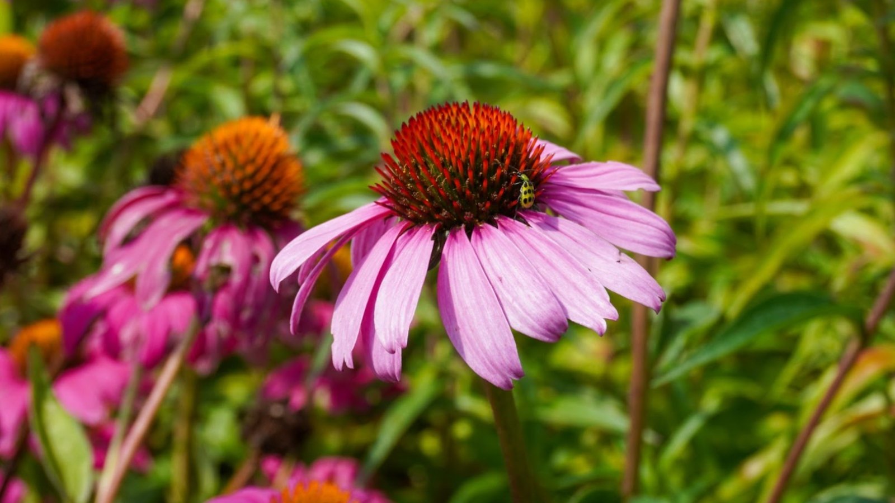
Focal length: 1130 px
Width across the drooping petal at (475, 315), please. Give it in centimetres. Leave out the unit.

1.1

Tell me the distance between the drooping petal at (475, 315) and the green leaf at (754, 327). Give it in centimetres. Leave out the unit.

8.6

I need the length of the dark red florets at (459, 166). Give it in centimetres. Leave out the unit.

3.8

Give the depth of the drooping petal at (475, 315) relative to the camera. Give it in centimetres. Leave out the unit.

21.2

